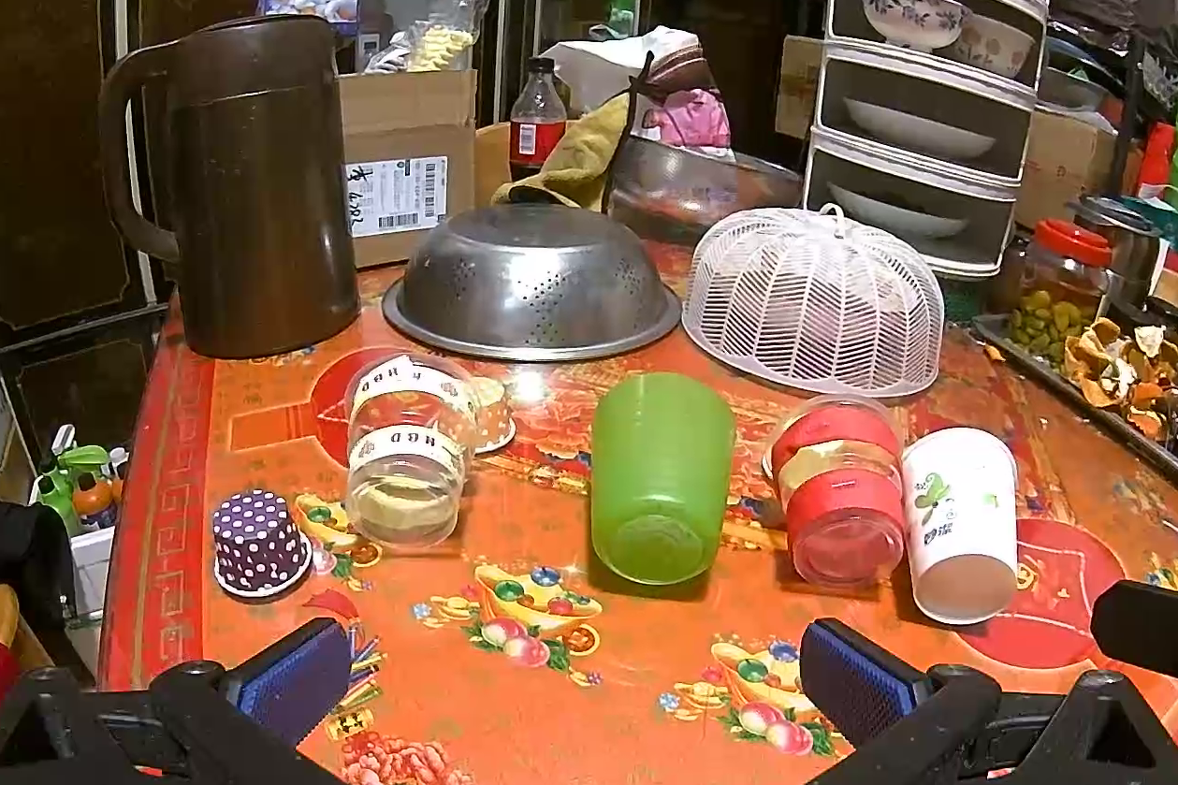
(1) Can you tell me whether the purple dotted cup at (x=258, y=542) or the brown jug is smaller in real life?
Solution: the purple dotted cup
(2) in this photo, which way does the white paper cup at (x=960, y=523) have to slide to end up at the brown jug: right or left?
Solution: left
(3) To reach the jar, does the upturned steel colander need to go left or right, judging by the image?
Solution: right
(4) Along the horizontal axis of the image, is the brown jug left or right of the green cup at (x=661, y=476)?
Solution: left
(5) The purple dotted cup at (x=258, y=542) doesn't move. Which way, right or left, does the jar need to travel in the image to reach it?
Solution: left
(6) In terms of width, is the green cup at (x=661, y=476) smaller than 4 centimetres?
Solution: no
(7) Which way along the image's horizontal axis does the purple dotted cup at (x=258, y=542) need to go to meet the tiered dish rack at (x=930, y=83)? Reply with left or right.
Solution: right
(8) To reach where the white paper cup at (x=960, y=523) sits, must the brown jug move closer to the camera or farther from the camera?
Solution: closer
